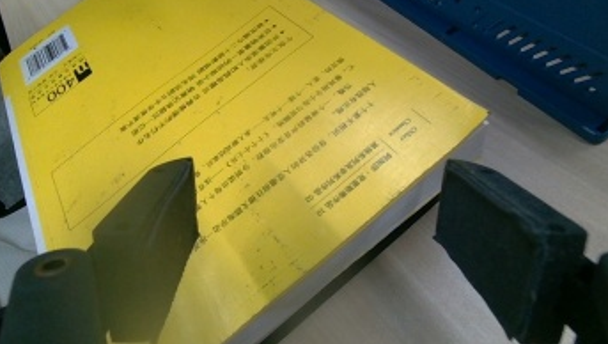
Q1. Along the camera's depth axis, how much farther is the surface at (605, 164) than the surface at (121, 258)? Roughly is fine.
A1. Depth difference is 91 mm.

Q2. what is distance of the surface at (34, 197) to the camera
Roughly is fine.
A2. Somewhere near 156 mm.

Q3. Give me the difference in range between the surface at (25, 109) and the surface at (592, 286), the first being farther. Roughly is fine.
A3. Something like 122 mm.

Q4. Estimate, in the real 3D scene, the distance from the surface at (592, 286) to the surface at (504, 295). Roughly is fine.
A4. Best guess: 14 mm.

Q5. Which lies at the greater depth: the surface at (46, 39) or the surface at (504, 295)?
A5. The surface at (46, 39), by depth.

